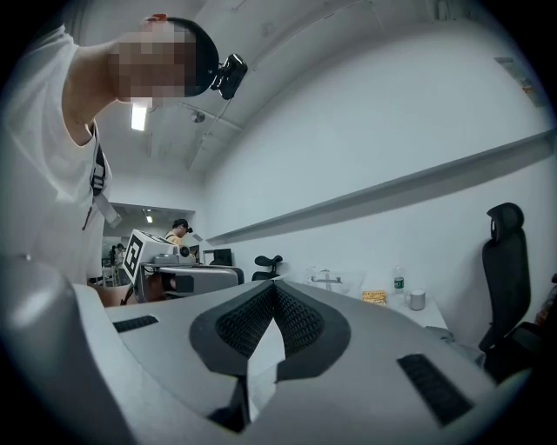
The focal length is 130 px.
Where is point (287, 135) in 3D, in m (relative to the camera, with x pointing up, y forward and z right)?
(0.856, 1.201, 0.125)

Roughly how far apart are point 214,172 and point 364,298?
9.670 ft

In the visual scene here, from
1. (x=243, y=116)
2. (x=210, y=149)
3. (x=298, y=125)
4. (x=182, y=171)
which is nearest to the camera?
(x=298, y=125)

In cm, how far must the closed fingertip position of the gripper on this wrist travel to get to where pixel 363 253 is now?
99.4

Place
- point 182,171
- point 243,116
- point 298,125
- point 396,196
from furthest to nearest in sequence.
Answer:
point 182,171, point 243,116, point 298,125, point 396,196

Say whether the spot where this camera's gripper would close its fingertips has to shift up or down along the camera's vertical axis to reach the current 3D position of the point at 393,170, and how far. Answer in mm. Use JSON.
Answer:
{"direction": "up", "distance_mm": 344}

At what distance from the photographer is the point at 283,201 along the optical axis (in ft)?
3.930

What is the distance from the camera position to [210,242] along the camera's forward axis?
2.704 meters

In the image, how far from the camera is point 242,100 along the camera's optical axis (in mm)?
1415

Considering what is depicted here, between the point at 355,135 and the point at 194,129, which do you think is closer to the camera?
the point at 355,135

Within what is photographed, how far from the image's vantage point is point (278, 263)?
139.7 cm

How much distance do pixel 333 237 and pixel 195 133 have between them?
276.5 cm

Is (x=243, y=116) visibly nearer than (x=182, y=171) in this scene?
Yes

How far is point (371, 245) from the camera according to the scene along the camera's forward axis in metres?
0.804

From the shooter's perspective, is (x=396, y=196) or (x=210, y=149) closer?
(x=396, y=196)

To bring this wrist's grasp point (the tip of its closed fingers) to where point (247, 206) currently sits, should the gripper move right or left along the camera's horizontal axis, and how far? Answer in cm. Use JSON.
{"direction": "left", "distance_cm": 33.3}

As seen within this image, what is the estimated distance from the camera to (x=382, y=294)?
2.154ft

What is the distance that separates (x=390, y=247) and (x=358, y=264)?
261mm

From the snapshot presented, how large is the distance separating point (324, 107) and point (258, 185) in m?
1.025

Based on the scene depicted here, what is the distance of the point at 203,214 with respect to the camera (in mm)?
2796

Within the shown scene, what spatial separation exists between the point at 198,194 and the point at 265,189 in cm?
220.6

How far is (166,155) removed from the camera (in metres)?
2.256

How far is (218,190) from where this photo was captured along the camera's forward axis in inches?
88.11

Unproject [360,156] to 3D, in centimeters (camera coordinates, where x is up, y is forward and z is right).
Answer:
(42.1, 74.6, 57.4)

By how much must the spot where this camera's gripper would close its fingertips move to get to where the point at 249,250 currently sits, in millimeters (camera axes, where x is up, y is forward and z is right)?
(-381, 1660, -350)

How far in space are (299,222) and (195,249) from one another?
118.87 inches

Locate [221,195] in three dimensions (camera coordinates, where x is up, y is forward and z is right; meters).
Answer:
(0.415, 2.140, -0.919)
